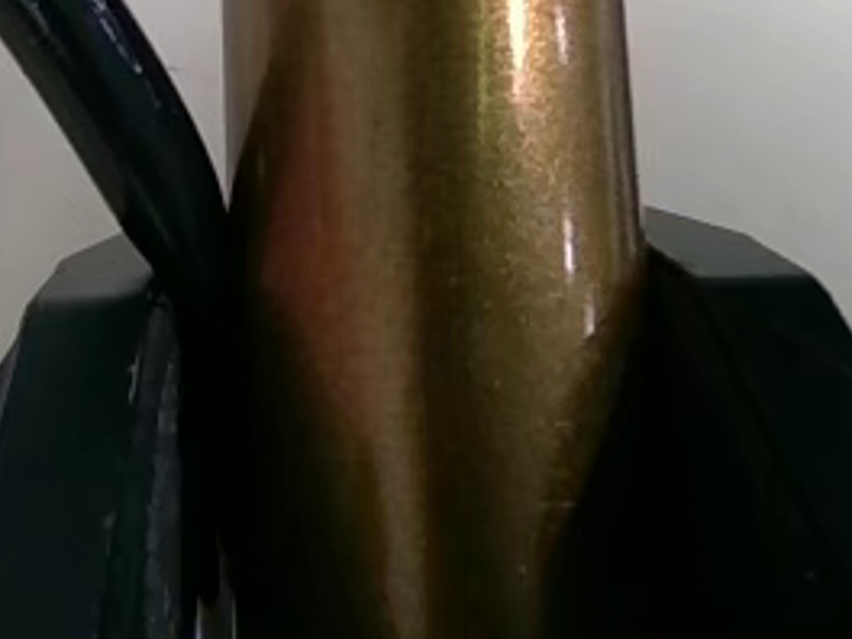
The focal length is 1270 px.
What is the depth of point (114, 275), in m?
0.080
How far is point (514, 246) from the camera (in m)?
0.074
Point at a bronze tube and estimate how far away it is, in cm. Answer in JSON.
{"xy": [434, 153], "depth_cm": 7.5}
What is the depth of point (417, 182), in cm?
7.5
